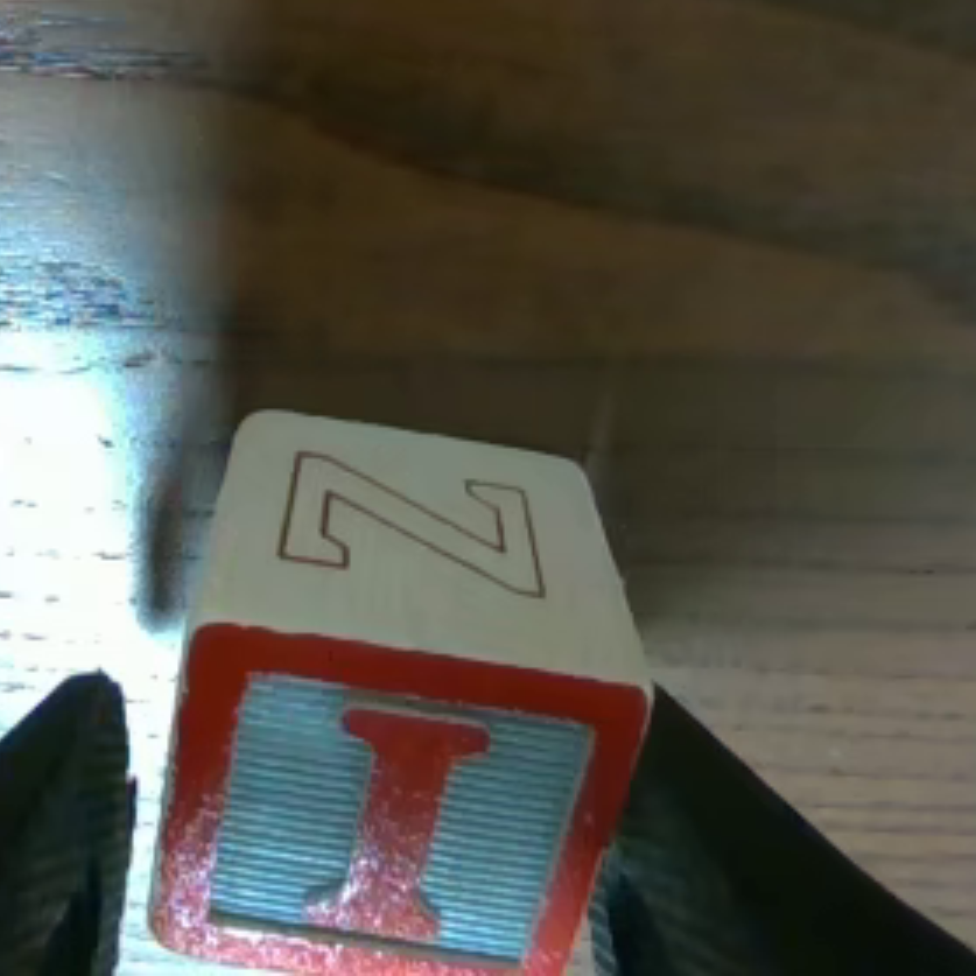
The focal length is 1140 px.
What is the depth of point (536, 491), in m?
0.092
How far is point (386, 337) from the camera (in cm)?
9.5
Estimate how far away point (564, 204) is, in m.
0.090
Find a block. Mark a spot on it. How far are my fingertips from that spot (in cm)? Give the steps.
Where the fingertips would meet: at (337, 758), depth: about 9.5 cm
Block: at (414, 690), depth: about 7.4 cm
Ahead = object depth - fingertip depth = 7.4 - 9.5 = -2.1 cm
Right of the fingertips: about 0.5 cm
Down from the fingertips: about -1.2 cm
Straight-line distance = sqrt(ahead^2 + right^2 + down^2) = sqrt((-2.1)^2 + 0.5^2 + (-1.2)^2) = 2.5 cm
